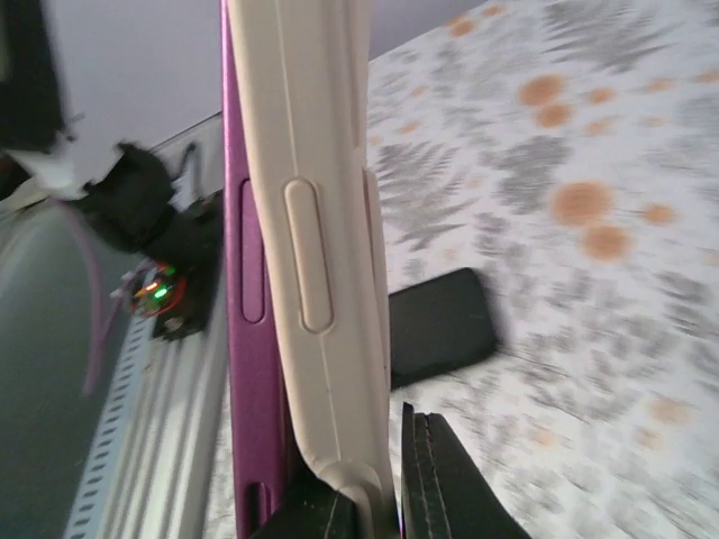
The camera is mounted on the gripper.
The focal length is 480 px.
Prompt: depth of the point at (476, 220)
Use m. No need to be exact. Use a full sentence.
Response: The estimated depth of the point at (476, 220) from the camera is 0.39 metres.

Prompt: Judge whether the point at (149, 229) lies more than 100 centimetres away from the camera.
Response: no

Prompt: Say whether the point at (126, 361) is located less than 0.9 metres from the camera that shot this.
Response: yes

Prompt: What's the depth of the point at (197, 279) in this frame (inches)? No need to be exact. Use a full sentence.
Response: The point at (197, 279) appears at a camera distance of 20 inches.

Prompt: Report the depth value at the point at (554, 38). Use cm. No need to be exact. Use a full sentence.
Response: Measured from the camera, the point at (554, 38) is 47 centimetres away.

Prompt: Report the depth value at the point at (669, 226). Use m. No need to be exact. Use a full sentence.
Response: From the lens, the point at (669, 226) is about 0.31 metres away.

